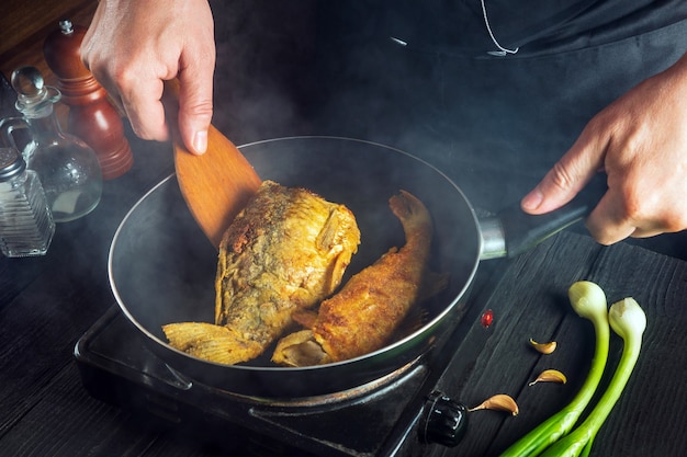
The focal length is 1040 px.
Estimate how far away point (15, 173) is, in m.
0.733
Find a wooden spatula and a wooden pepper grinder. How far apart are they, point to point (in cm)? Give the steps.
Wooden spatula: at (210, 174), depth ≈ 73.0 cm
Wooden pepper grinder: at (87, 101), depth ≈ 83.0 cm
Gap across the image ≈ 12.8 cm
Depth gap = 83.0 - 73.0 = 10.0 cm
Distance = √(gap across the image² + depth gap²) = √(12.8² + 10.0²) = 16.2 cm
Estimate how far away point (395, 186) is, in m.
0.766
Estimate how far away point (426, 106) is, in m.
0.829
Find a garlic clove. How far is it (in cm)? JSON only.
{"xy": [498, 404], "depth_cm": 68.5}
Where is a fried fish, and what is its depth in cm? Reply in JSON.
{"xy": [270, 271], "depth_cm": 69.0}
